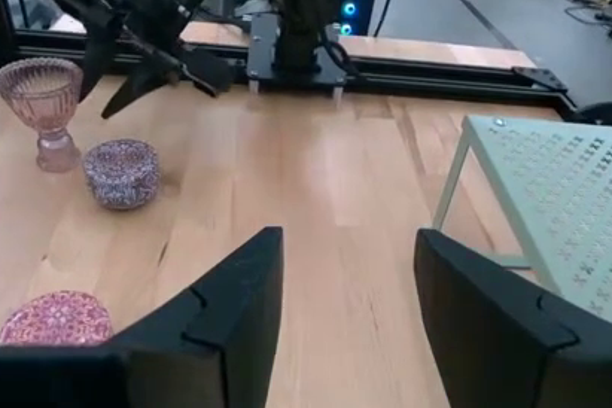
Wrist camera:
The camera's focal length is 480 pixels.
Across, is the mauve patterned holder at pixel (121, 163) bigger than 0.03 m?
yes
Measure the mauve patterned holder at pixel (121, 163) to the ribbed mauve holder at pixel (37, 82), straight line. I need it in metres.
roughly 0.107 m
